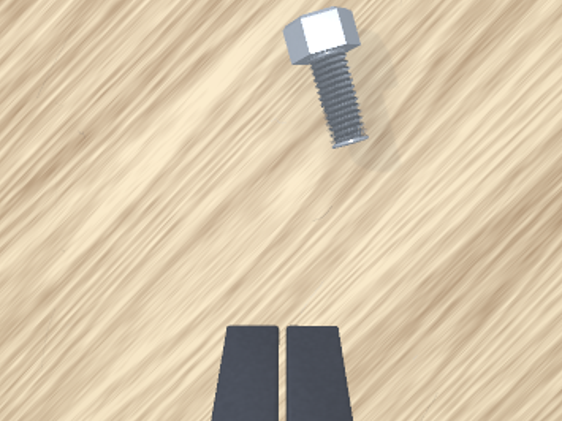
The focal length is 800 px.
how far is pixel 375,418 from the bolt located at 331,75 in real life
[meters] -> Roughly 0.109 m.
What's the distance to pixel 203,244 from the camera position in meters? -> Roughly 0.252 m.
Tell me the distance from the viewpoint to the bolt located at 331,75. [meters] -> Roughly 0.238 m.
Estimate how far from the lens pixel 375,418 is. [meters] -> Roughly 0.253 m.
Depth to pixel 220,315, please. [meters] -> Roughly 0.253 m.
